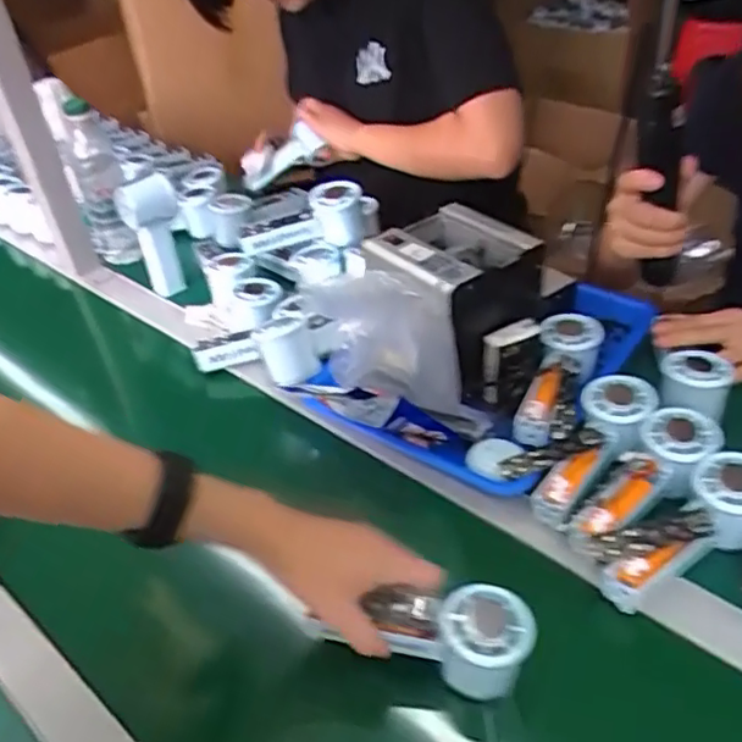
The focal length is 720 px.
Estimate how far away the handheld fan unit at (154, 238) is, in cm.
89.4
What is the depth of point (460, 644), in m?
0.478
